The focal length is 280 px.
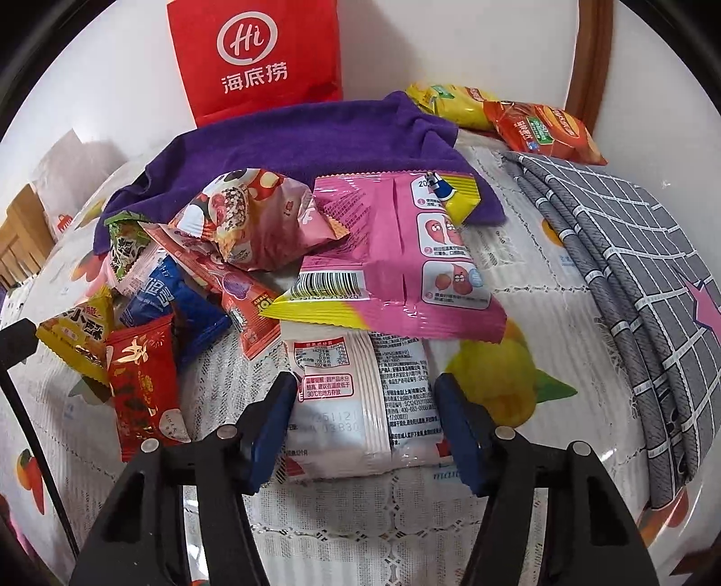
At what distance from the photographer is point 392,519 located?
8.6cm

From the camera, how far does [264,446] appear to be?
0.072 meters

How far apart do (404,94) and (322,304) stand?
33.3 centimetres

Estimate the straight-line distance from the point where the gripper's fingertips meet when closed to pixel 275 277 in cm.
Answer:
8.4

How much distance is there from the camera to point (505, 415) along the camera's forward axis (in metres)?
0.111

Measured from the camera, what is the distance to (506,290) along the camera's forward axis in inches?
6.02

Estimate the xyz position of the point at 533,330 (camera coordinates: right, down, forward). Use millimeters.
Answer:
(95, 13, 137)

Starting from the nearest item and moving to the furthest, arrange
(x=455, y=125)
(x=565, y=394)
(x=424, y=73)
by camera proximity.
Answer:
(x=565, y=394), (x=455, y=125), (x=424, y=73)

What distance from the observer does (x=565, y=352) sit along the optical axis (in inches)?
5.02

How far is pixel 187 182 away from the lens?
0.794 ft

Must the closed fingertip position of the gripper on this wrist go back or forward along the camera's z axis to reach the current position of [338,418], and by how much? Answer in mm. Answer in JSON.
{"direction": "back", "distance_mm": 27}

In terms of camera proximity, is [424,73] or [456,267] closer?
[456,267]

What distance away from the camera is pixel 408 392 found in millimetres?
110

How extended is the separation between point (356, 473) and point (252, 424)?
46mm

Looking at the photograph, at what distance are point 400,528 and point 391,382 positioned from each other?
0.209 ft

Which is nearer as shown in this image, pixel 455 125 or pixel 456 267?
pixel 456 267

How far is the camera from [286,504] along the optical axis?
9.0 centimetres

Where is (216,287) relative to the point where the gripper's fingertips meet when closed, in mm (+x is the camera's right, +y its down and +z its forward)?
(-84, -47, 7)

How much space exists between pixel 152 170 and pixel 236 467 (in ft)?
1.116

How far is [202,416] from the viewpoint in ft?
0.365

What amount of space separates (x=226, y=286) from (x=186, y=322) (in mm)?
33

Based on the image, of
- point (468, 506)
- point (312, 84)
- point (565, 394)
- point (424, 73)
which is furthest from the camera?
point (424, 73)

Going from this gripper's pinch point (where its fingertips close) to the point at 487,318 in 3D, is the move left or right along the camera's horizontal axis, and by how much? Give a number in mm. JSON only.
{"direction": "right", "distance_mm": 49}

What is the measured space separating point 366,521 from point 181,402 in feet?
0.348

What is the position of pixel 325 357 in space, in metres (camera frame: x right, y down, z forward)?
(-0.018, 0.022, 0.118)

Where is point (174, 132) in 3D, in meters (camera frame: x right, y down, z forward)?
(-0.385, -0.350, 0.372)

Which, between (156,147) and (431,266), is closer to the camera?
(431,266)
